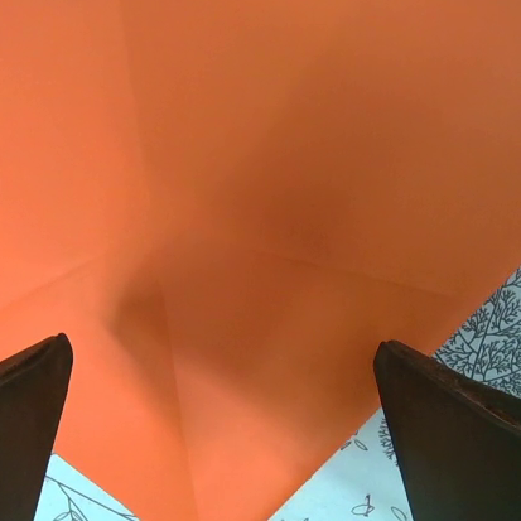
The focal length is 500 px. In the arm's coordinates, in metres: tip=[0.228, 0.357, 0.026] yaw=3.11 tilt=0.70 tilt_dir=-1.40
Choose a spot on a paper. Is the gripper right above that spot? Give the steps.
Paper: at (234, 188)
Where the gripper would land: (230, 336)
Gap right in the picture ≈ 0.002 m
Gap up in the picture ≈ 0.047 m
Picture right, in the arm's axes = (cos(yaw), sin(yaw)) = (cos(3.11), sin(3.11)) = (-1.000, 0.032)
Picture up, in the arm's axes = (-sin(yaw), cos(yaw)) = (-0.032, -1.000)
Move = gap right * picture right + gap up * picture up = 0.002 * (-1.000, 0.032) + 0.047 * (-0.032, -1.000) = (-0.004, -0.047) m
Target = tip + move = (0.228, 0.357) + (-0.004, -0.047) = (0.224, 0.310) m
Length of the move = sqrt((-0.004)^2 + (-0.047)^2) = 0.047 m
Lined up (within 0.02 m)? 0.047 >= 0.02, so no
